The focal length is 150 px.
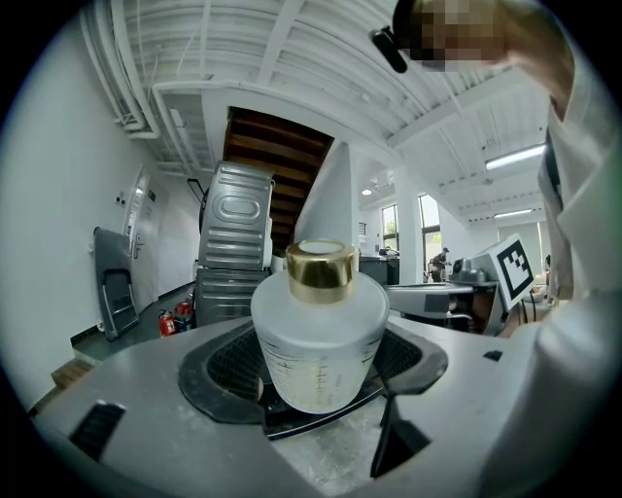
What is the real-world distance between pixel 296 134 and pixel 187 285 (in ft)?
14.047

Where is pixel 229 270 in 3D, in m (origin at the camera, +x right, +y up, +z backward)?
(-0.590, -0.168, -0.950)

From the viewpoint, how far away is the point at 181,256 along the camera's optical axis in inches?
114.32

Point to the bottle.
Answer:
(318,335)

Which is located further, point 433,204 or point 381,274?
point 433,204

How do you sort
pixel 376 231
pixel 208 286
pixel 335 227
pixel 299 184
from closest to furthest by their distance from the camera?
pixel 208 286, pixel 335 227, pixel 299 184, pixel 376 231

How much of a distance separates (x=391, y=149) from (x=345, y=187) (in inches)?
33.64

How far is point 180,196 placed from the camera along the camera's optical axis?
2435 millimetres

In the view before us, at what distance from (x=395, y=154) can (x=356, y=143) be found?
0.564 meters

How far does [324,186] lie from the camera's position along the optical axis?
6.412 feet

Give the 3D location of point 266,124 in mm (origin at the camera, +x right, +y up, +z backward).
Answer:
(-510, 1346, -1296)

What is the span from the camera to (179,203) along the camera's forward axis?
8.076ft

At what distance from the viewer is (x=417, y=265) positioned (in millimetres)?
1521

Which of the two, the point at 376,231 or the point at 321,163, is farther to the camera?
the point at 376,231

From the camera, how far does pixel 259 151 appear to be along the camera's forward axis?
1517mm

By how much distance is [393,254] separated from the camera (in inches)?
82.82

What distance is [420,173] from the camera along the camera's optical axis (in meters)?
2.035

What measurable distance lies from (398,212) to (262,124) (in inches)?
77.23
